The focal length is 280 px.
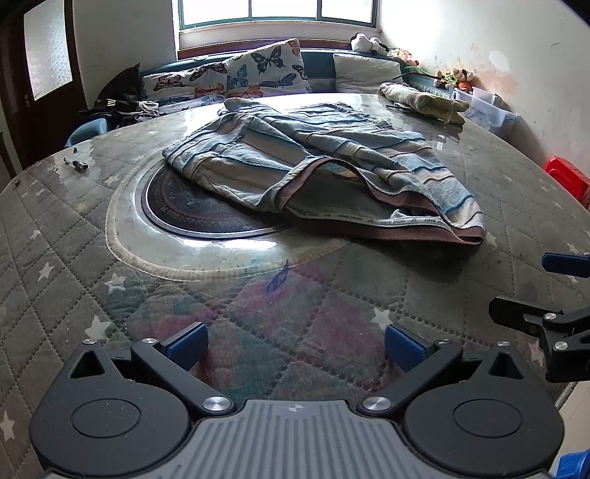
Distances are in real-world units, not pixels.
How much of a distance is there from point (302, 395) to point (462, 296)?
0.138 metres

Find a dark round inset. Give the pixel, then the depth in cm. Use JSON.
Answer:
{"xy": [207, 210], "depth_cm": 25.2}

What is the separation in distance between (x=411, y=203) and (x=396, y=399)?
0.198 m

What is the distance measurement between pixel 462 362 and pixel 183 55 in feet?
8.070

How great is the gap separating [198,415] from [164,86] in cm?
200.6

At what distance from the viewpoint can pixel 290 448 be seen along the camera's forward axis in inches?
1.89

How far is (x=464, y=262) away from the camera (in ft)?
0.673

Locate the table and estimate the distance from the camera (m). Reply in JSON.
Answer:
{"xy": [74, 258], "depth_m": 0.205}

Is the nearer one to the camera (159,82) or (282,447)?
(282,447)

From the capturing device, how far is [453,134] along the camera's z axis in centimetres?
44.1

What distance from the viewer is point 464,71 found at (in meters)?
1.435

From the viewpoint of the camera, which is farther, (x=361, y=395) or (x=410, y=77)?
(x=410, y=77)

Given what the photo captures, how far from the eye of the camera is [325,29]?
2.050 metres

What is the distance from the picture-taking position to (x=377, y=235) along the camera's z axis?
216mm

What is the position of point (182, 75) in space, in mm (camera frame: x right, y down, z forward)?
(-770, -1230, 1423)

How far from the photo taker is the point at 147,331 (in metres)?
0.159

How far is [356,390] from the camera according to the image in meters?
0.138

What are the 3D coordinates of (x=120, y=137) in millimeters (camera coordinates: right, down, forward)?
(-353, -242, 428)

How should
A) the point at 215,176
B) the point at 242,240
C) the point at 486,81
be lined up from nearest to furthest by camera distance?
the point at 242,240 → the point at 215,176 → the point at 486,81
